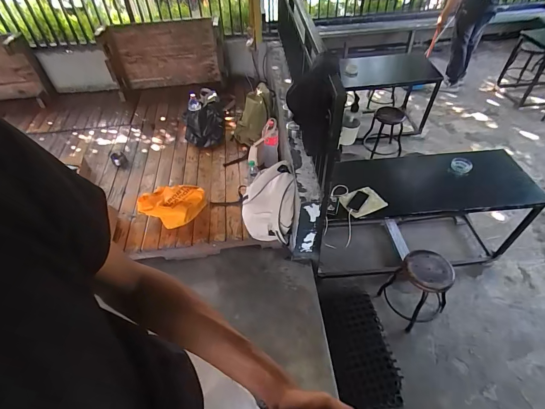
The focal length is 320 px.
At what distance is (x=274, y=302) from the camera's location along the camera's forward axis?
1671mm

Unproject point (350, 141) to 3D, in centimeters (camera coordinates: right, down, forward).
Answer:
(31.6, -25.5, 131.1)

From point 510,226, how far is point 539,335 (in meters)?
0.810

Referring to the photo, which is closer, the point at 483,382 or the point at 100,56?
the point at 483,382

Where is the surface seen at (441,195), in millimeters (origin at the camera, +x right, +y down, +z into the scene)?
(1002, -53, 1913)

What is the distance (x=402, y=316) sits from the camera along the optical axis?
1.927 meters

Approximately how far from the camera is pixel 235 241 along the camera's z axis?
176.1 cm

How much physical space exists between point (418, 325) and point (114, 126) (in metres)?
2.430

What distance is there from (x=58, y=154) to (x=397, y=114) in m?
2.616

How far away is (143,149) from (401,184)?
5.668 feet

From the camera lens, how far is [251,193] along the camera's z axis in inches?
70.63

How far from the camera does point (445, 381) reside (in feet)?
5.585

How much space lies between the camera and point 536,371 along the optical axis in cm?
169.1

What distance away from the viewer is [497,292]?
2.024m

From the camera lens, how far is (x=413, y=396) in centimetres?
171.9

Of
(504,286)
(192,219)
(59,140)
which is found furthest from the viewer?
(59,140)

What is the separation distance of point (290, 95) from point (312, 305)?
1010 mm

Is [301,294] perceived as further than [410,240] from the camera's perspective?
No

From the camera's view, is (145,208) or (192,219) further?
(192,219)

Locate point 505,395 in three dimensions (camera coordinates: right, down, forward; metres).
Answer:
(1.166, 0.955, 1.610)

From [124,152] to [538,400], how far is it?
2754 millimetres

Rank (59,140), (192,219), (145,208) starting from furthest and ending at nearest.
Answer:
(59,140) > (192,219) > (145,208)

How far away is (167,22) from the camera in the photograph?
2368 millimetres
